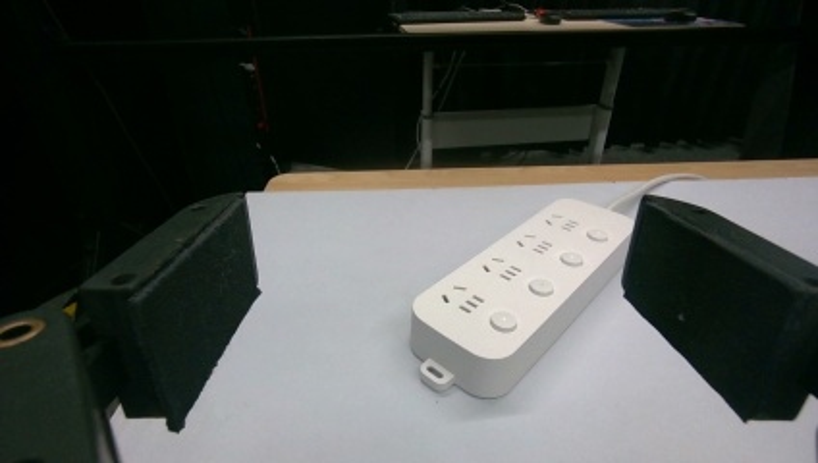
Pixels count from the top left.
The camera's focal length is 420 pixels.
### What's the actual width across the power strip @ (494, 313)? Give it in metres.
Around 0.074 m across.

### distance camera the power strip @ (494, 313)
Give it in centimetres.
The camera is 24.4 cm from the power strip @ (494, 313).

